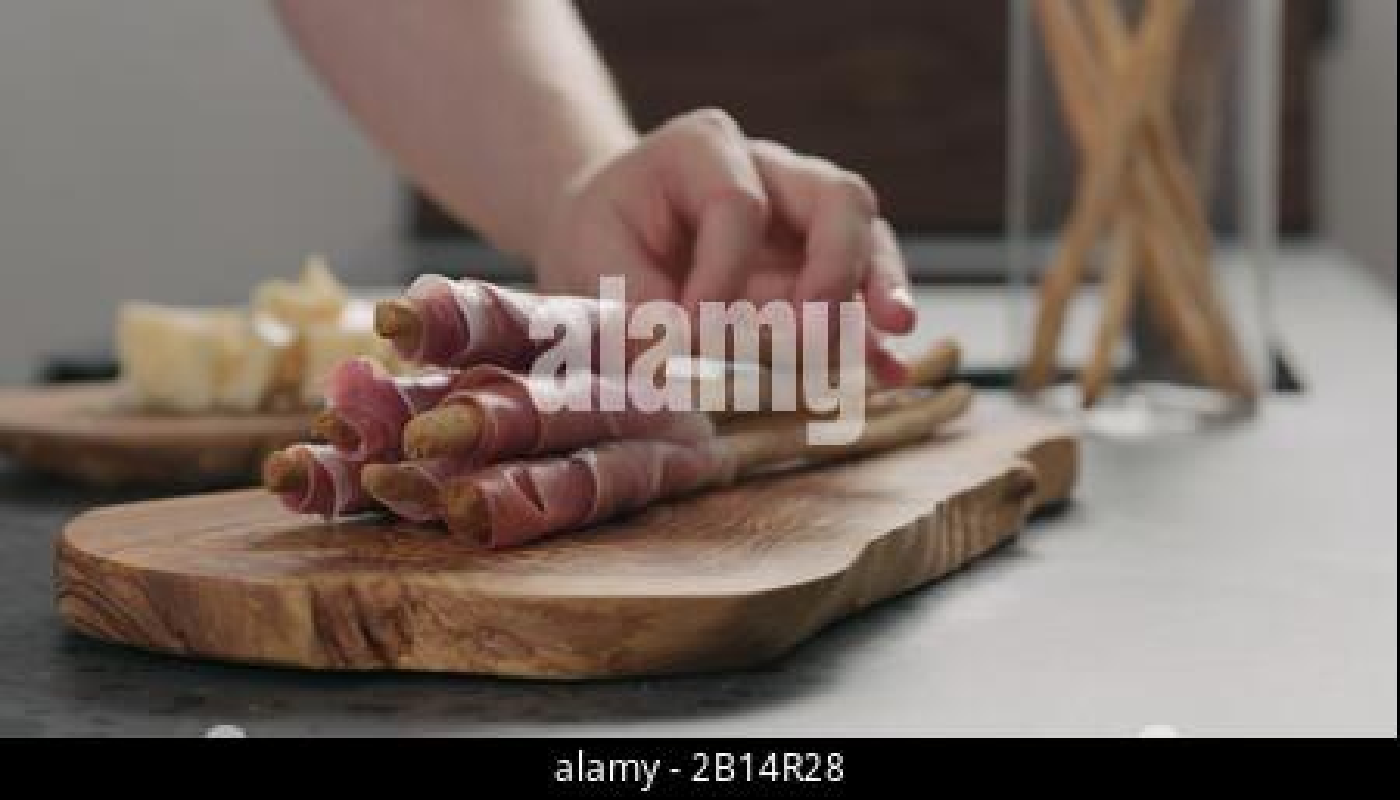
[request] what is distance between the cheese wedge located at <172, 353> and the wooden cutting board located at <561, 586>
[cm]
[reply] Around 42.8cm.
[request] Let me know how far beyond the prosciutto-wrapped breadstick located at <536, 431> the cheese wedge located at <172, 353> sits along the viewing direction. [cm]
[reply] Around 32.6cm.
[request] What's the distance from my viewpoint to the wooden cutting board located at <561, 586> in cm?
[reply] Around 100.5cm.
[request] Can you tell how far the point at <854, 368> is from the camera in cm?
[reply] Around 130.1cm.
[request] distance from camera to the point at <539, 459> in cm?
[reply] Around 108.4cm.
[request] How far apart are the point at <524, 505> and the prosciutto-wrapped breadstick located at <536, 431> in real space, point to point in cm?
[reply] Around 2.4cm.
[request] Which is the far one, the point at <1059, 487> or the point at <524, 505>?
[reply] The point at <1059, 487>.
